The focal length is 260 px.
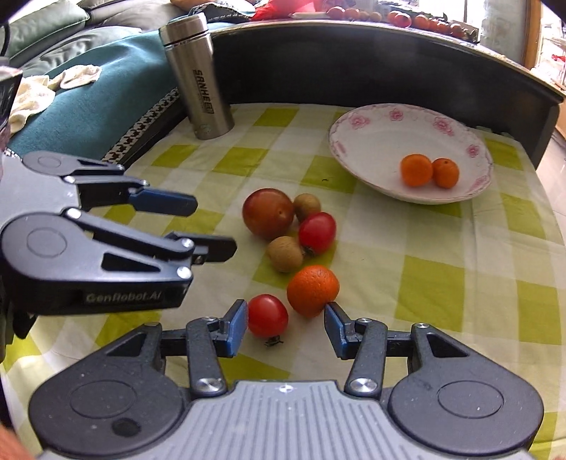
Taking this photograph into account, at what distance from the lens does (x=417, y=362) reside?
6.8 centimetres

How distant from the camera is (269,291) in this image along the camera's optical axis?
7.83 inches

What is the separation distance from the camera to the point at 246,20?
55.5cm

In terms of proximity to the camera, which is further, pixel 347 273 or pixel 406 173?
pixel 406 173

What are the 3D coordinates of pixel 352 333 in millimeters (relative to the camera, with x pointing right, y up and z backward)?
(27, -36, -100)

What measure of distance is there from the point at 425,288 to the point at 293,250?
0.106 meters

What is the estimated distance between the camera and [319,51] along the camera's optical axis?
0.295m

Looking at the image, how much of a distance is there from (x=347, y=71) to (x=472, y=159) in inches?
8.27

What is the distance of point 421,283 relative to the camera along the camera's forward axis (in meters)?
0.182

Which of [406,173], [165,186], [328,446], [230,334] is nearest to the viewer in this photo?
[328,446]

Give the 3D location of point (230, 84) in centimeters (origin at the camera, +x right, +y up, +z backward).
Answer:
(-9.3, 27.5, -38.4)

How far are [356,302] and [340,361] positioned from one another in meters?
0.046

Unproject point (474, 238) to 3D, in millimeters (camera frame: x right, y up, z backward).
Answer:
(172, 6, -194)

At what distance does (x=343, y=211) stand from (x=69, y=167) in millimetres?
226

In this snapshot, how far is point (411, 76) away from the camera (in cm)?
27.9

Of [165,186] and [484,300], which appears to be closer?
[484,300]

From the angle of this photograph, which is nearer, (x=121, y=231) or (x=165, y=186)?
(x=121, y=231)

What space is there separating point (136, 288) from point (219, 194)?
0.198m

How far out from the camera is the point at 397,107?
0.938ft

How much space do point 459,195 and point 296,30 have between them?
0.297 metres

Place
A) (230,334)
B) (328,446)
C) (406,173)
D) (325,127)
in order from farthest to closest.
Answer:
(325,127) > (406,173) > (230,334) > (328,446)

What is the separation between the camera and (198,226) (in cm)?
24.9

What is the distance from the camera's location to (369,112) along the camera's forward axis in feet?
0.949
